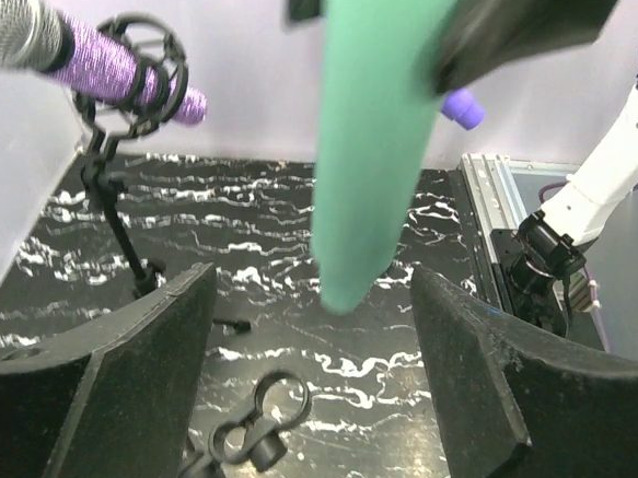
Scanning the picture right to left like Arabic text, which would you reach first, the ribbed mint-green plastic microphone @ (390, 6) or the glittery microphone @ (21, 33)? the ribbed mint-green plastic microphone
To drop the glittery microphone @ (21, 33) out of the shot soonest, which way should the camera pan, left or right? right
